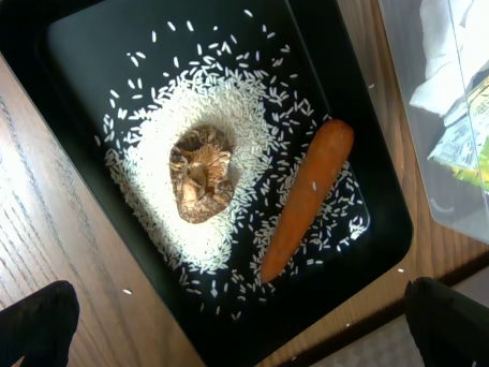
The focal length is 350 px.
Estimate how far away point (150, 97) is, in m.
0.23
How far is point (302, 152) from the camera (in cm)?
27.4
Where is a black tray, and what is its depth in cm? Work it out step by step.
Location: (296, 2)
Edge pixels: (98, 199), (346, 37)
Span in the image = sqrt((346 - 98)^2 + (199 - 37)^2) = 296 px
Real span ≈ 19.6 cm
Distance from the camera = focal length * real span / span in the image = 350 * 19.6 / 296 = 23.2 cm
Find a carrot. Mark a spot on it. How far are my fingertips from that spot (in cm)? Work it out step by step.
Where the fingertips would meet: pixel (239, 298), depth ≈ 9.5 cm
Carrot: pixel (324, 159), depth ≈ 25.2 cm
Forward = object depth - fingertip depth = 25.2 - 9.5 = 15.7 cm
Right of the fingertips ≈ 6.0 cm
Down from the fingertips ≈ -4.5 cm
Straight-line distance = sqrt(forward^2 + right^2 + down^2) = sqrt(15.7^2 + 6.0^2 + (-4.5)^2) = 17.4 cm
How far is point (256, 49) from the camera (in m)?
0.25
